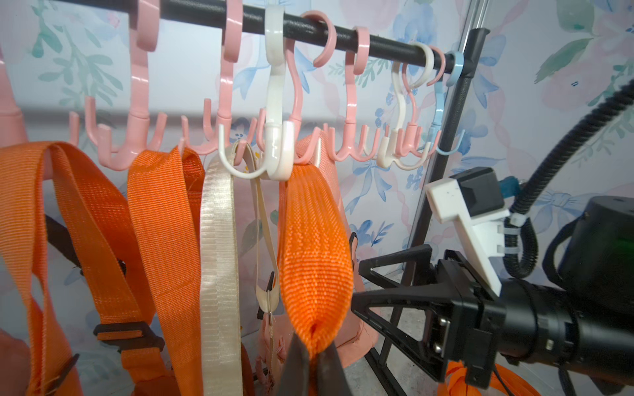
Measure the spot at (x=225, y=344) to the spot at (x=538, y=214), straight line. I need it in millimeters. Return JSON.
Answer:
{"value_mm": 698}
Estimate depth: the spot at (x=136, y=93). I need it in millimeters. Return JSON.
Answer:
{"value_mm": 154}
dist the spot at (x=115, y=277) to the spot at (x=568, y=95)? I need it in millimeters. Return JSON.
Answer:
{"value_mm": 790}
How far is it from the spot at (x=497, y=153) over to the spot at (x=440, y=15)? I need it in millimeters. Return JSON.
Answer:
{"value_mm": 352}
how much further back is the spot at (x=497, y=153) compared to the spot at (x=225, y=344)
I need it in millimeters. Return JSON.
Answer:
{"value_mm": 386}
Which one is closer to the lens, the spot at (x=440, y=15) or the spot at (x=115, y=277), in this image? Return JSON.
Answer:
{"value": "spot at (x=115, y=277)"}
